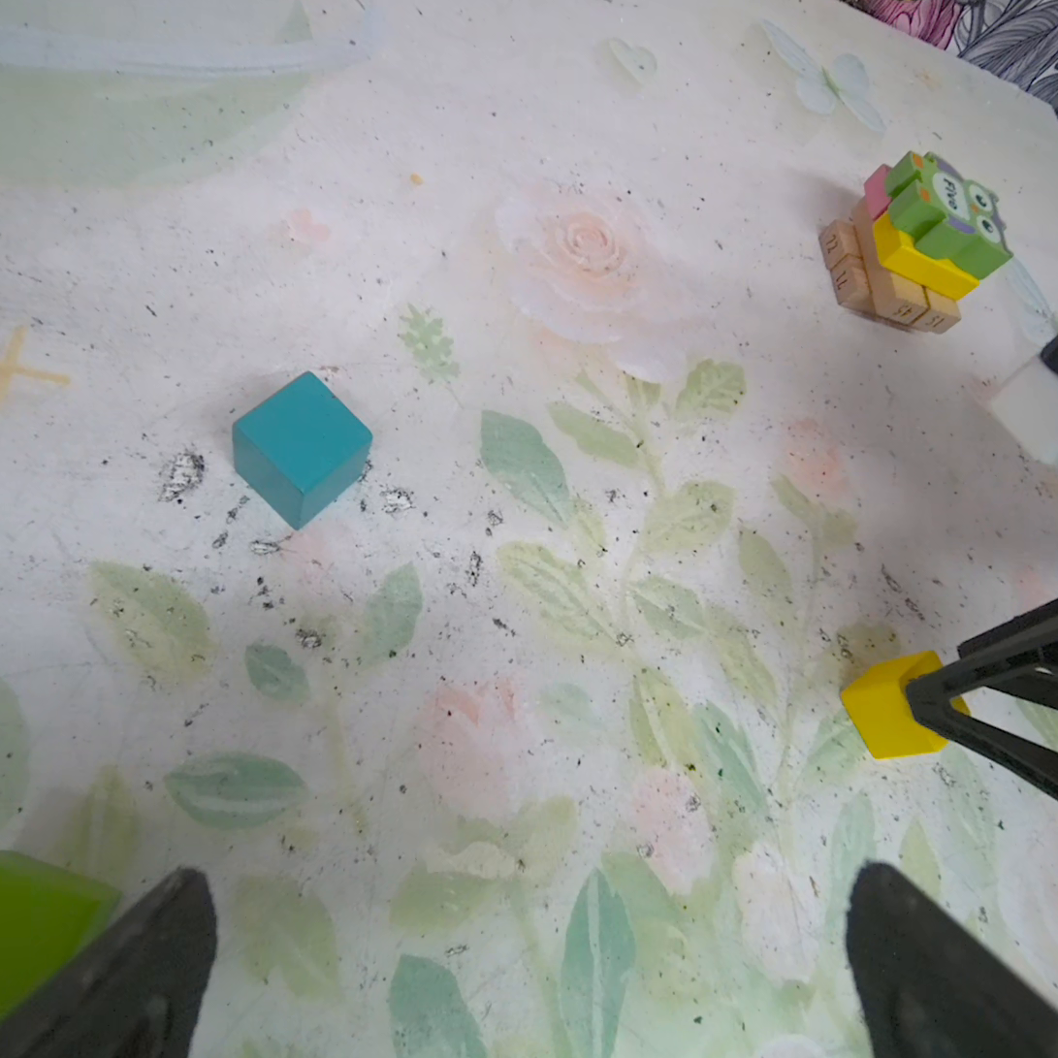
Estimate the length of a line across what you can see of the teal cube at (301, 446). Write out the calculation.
Actual span ≈ 3.8 cm
Edge pixels: (256, 490), (344, 405)
Apparent span = √((344 − 256)² + (490 − 405)²) = 122 px
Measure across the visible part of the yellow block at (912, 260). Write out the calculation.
Actual span ≈ 6.6 cm
Edge pixels: (872, 231), (963, 296)
Apparent span = √((963 − 872)² + (296 − 231)²) = 112 px
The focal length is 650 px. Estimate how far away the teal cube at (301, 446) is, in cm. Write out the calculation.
Distance from the camera = focal length × actual span / apparent span = 650 × 3.8 / 122 = 20.2 cm
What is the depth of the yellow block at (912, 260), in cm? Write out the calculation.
Distance from the camera = focal length × actual span / apparent span = 650 × 6.6 / 112 = 38.3 cm
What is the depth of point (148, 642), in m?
0.195
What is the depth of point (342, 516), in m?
0.230
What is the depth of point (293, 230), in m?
0.264
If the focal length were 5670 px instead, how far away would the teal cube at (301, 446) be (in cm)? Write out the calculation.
Distance from the camera = focal length × actual span / apparent span = 5670 × 3.8 / 122 = 176.6 cm
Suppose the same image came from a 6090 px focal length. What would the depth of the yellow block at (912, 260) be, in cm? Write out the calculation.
Distance from the camera = focal length × actual span / apparent span = 6090 × 6.6 / 112 = 358.9 cm
